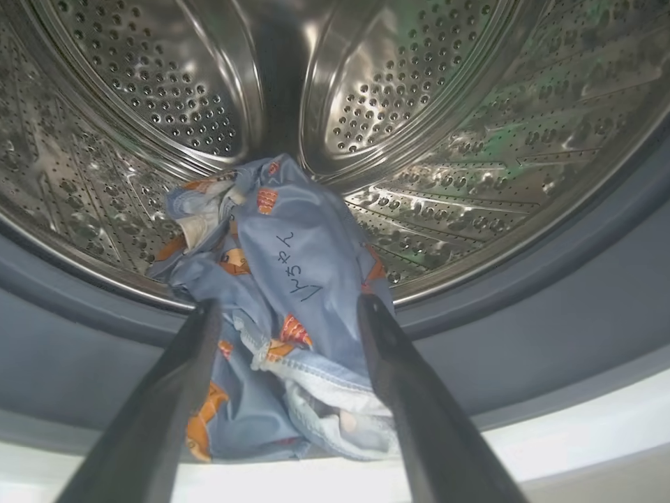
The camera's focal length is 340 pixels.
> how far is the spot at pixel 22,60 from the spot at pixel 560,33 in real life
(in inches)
19.3 inches
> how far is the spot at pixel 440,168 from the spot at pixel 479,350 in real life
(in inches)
10.8 inches
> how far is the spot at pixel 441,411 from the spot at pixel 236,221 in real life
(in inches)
7.4 inches
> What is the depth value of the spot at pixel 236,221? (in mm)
About 224 millimetres from the camera.
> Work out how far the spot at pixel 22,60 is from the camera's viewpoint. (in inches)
10.9 inches or so.
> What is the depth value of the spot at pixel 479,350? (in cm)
18.8 centimetres.
